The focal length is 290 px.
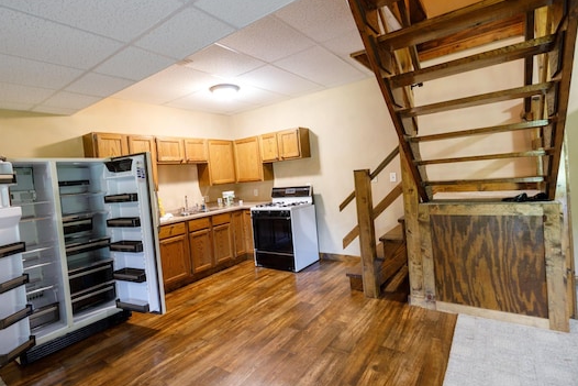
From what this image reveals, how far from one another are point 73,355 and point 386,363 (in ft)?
8.82

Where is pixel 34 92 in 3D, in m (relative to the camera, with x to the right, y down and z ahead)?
(-2.51, -0.99, 2.66)

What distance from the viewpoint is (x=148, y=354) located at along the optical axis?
8.13ft

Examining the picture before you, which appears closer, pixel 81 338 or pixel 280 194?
pixel 81 338

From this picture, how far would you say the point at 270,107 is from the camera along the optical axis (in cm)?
517

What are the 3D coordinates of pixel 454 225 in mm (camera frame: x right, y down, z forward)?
(1551, 306, 2820)

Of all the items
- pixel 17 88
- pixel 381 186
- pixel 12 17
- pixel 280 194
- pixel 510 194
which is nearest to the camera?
pixel 12 17

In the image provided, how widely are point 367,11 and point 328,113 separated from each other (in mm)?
2955

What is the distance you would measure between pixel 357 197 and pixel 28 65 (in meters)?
3.21

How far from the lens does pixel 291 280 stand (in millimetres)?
3973

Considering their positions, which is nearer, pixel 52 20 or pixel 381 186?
pixel 52 20

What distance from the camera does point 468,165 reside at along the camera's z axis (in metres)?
3.62

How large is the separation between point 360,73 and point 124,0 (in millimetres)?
3152

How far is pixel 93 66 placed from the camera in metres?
2.29

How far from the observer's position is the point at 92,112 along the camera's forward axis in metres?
3.69

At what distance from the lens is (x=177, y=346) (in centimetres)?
257

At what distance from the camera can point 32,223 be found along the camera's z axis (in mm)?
2774

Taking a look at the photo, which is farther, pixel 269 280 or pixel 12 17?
pixel 269 280

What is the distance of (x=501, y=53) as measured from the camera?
1.76 meters

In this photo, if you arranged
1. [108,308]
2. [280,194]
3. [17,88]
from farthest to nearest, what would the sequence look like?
[280,194]
[108,308]
[17,88]

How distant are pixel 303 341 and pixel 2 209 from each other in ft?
8.70

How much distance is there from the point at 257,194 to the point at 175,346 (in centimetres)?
329

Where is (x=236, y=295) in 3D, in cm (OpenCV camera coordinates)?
(-66, 127, 358)
